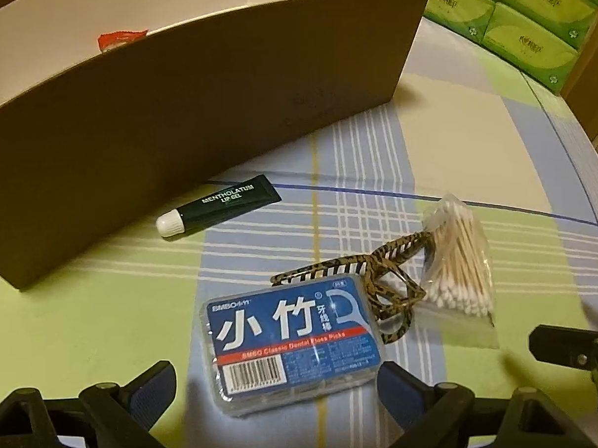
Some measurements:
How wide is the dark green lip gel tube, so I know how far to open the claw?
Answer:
20 millimeters
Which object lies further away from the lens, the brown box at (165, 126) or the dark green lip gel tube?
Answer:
the dark green lip gel tube
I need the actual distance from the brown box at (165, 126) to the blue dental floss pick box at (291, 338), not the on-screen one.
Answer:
128 millimeters
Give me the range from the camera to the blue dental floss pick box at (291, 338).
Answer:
167 millimeters
